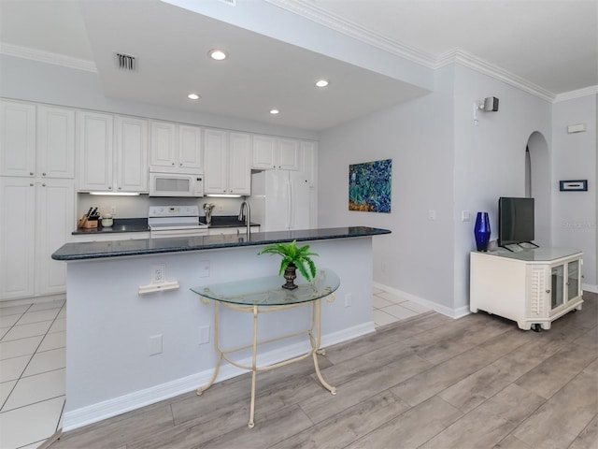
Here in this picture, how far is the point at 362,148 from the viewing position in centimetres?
451

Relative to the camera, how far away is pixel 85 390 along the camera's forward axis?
1694 millimetres

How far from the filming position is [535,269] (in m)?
2.89

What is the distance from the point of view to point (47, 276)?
11.7ft

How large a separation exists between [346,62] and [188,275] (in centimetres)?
235

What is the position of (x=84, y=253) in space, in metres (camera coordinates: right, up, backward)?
(-1.14, -0.15, -1.55)

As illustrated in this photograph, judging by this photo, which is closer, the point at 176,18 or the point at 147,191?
the point at 176,18

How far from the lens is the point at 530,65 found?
345 centimetres

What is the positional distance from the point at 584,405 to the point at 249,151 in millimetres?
4647

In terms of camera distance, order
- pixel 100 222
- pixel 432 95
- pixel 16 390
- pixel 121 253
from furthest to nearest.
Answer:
pixel 100 222 → pixel 432 95 → pixel 16 390 → pixel 121 253

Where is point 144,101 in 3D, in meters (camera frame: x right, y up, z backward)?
(-2.06, 1.64, -3.89)

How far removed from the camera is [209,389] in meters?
2.00

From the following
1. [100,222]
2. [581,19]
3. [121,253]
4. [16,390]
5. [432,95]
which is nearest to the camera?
[121,253]

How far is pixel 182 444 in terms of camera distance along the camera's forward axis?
1.53 m

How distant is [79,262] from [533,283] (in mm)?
3802

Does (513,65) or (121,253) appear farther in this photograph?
(513,65)

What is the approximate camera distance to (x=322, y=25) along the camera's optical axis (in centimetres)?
259

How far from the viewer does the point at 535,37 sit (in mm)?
2889

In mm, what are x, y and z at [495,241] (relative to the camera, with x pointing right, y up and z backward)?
(2350, -207, -3479)

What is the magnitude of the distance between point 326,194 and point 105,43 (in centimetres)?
369

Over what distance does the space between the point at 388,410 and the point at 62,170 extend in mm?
4292

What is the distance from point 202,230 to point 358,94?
2.80m

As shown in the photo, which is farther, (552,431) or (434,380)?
(434,380)
